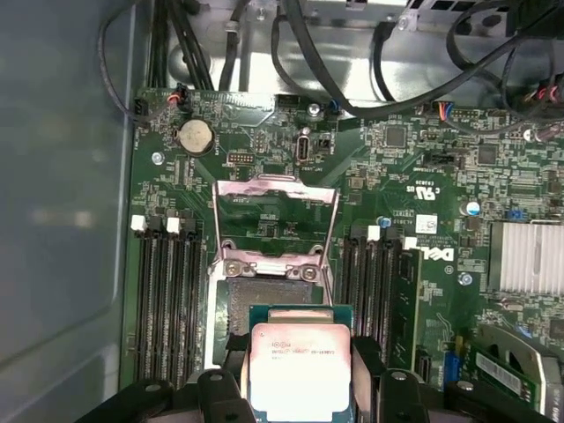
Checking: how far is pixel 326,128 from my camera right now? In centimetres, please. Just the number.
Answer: 21.8
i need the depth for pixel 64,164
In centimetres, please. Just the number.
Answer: 15.6
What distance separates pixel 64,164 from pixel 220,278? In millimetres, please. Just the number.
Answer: 105
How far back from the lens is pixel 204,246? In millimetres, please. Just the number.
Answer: 218
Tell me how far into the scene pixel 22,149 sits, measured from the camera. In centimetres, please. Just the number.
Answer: 13.0
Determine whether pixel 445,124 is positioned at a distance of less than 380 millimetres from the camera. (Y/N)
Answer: Y
